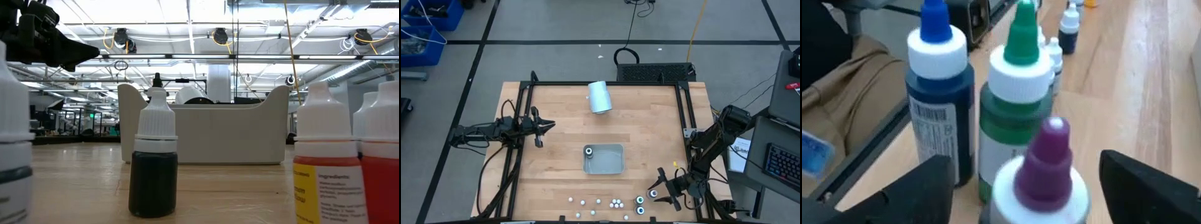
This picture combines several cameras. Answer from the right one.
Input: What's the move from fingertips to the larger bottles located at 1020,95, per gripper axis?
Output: Left: 0.0 inches, up: 0.4 inches and forward: 1.4 inches
